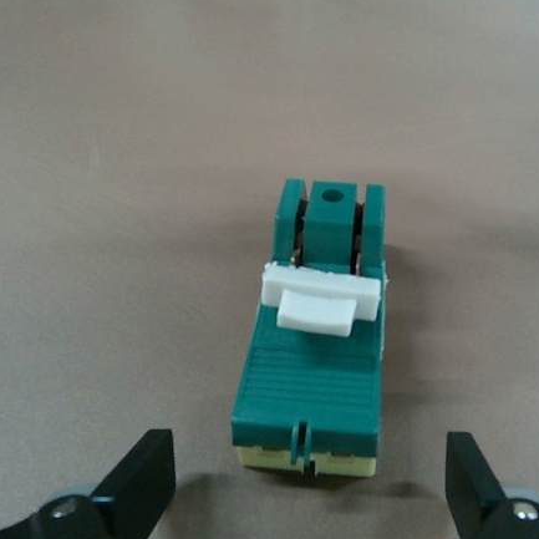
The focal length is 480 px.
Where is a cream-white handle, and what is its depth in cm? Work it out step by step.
Location: (318, 299)
Edges: (261, 292), (378, 311)
Size in pixels = sqrt((378 - 261)^2 + (311 - 292)^2) = 119 px
Actual size ≈ 3.8 cm
Distance = focal length * actual size / size in pixels = 480 * 3.8 / 119 = 15.3 cm
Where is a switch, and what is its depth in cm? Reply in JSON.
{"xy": [313, 361], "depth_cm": 15.2}
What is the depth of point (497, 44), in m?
0.467
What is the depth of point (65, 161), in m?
0.293
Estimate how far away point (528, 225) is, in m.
0.256
